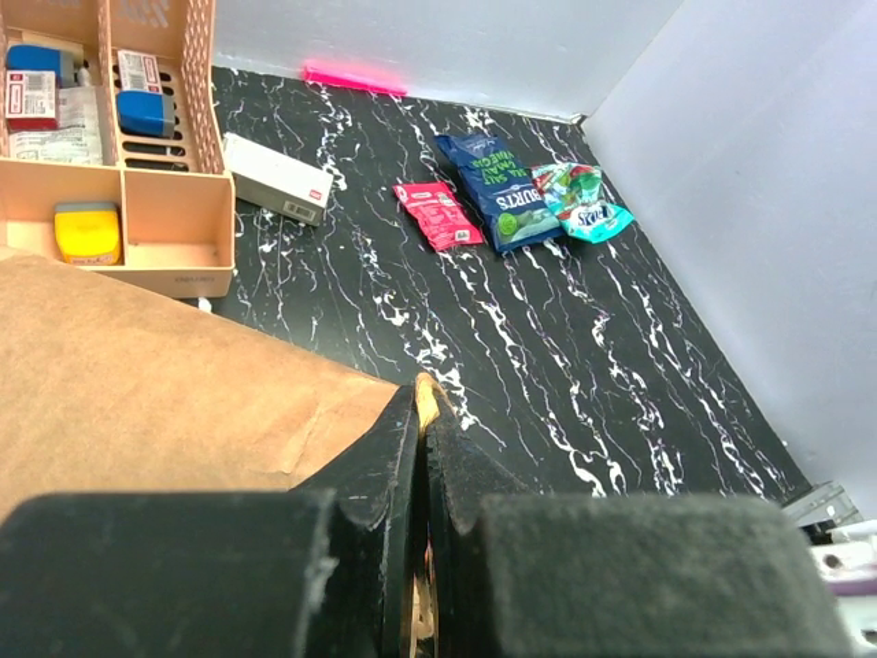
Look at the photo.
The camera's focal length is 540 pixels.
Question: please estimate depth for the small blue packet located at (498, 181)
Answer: The depth is 72.6 centimetres.

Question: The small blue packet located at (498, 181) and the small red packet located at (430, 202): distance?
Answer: About 10.8 centimetres.

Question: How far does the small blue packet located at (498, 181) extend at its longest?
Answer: I'd guess 17.5 centimetres.

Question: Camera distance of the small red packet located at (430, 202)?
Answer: Its depth is about 68.2 centimetres.

